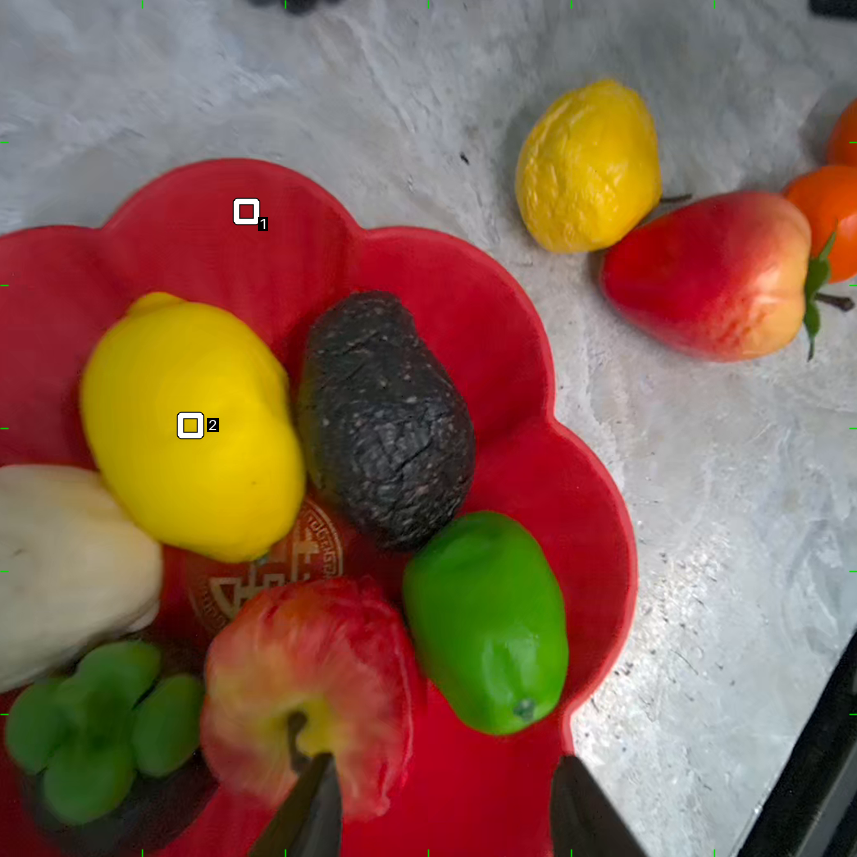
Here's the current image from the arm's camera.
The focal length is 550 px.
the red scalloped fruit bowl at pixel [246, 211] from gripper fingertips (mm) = 180
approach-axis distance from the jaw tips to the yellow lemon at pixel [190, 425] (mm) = 91
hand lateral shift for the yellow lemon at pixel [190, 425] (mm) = left: 73
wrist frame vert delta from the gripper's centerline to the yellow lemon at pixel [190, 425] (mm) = up: 23
